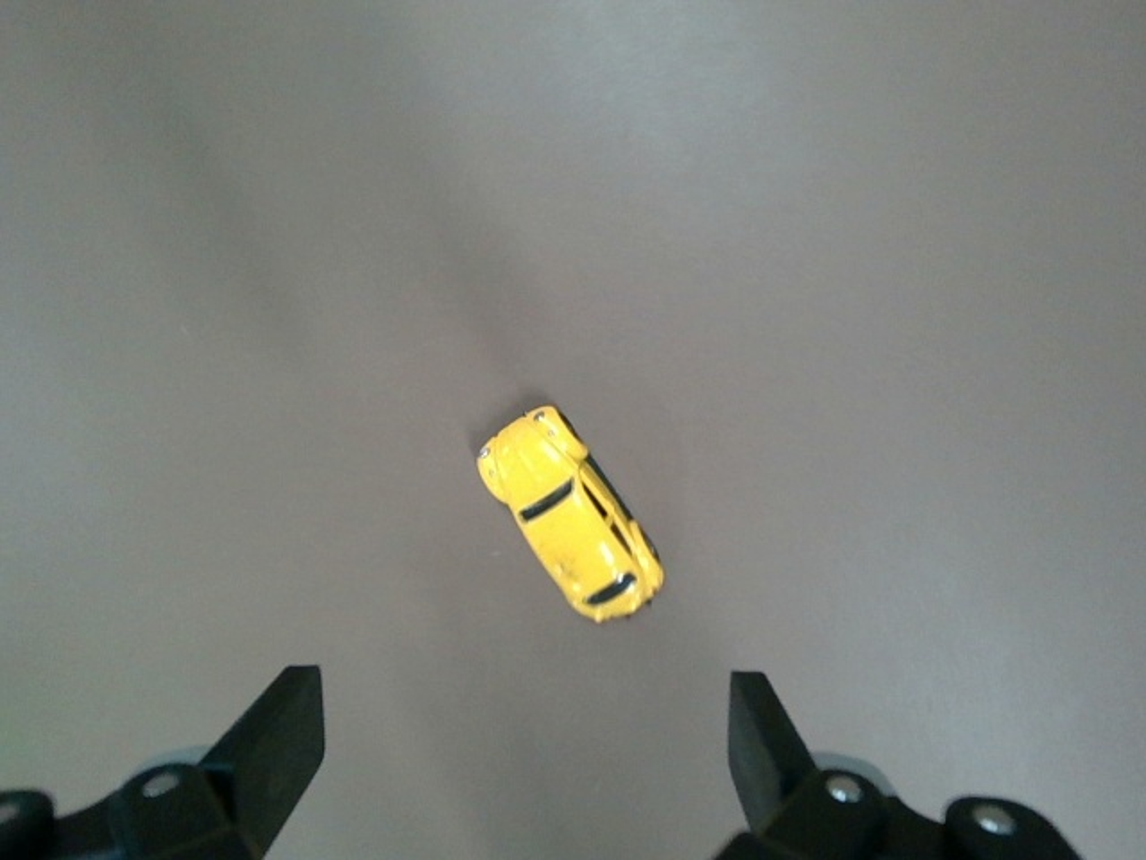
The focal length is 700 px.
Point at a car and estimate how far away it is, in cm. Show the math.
Position in the image: (568, 513)
Edges: (506, 425), (637, 609)
Size in the image = √((637 - 506)² + (609 - 425)²) = 226 px
Real size ≈ 10.3 cm
Depth = focal length × real size / size in the image = 700 × 10.3 / 226 = 31.9 cm
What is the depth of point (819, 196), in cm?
30.3
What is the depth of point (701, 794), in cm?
34.9
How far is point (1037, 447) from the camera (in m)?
0.307
